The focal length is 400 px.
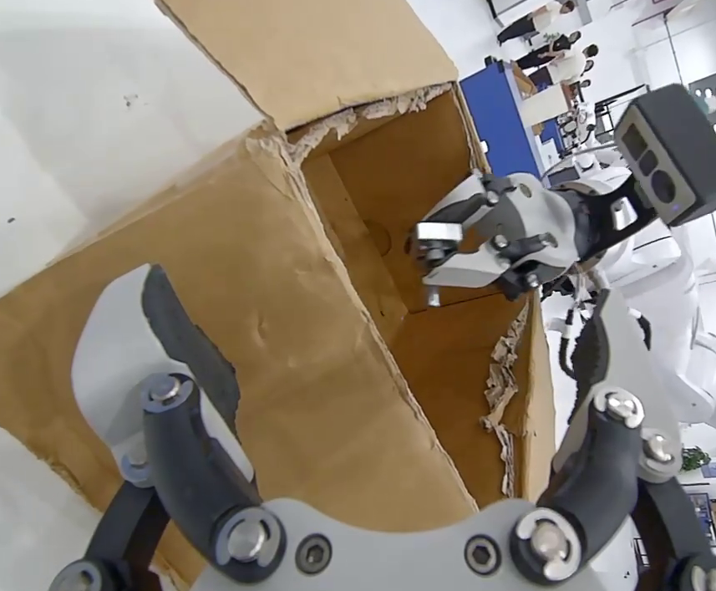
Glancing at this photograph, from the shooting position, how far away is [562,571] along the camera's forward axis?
0.172ft

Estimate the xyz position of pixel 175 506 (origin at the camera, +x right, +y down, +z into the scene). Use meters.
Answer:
(-0.030, 0.034, 0.068)

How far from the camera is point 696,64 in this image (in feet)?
18.335

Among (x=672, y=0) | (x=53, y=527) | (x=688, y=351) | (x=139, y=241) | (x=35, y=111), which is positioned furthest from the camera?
(x=672, y=0)

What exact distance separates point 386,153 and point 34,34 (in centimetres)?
27.7

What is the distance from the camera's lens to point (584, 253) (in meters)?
0.269

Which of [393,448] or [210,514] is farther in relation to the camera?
[393,448]

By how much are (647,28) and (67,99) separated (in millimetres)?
8552

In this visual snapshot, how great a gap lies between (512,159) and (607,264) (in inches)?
34.84

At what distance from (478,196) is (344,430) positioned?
162 mm

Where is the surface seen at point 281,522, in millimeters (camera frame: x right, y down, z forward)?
(-12, 36, 65)

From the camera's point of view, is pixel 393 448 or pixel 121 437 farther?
pixel 393 448

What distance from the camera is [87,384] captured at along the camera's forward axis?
0.082 m

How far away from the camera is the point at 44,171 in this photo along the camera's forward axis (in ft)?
0.714

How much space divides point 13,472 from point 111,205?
145mm

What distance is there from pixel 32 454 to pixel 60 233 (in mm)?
109

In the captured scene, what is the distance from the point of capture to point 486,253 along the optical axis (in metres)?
0.223

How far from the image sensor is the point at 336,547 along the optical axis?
0.062 m

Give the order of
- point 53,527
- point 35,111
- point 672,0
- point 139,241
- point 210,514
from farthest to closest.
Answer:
point 672,0
point 35,111
point 53,527
point 139,241
point 210,514

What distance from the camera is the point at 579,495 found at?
0.213 feet

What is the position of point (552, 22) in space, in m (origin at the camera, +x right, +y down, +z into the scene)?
(3.121, -4.408, 5.861)

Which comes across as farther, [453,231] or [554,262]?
[554,262]

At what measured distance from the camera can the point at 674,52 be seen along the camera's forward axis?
5.669m
